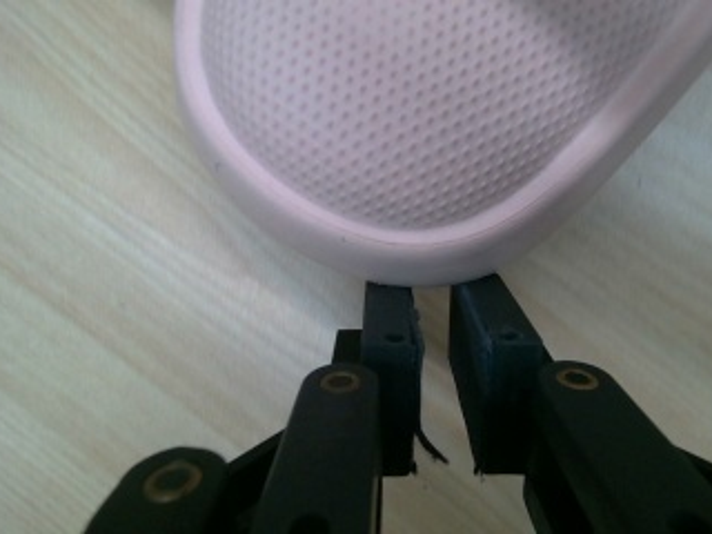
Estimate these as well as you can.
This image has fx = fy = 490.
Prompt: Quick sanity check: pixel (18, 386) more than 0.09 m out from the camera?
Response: Yes.

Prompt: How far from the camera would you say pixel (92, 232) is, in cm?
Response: About 12.7 cm.

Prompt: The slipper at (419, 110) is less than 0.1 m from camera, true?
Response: Yes.

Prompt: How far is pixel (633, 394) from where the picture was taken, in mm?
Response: About 116 mm.

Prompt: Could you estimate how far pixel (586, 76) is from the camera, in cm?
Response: About 7.2 cm.

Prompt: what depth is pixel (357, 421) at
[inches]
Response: About 2.4 in.

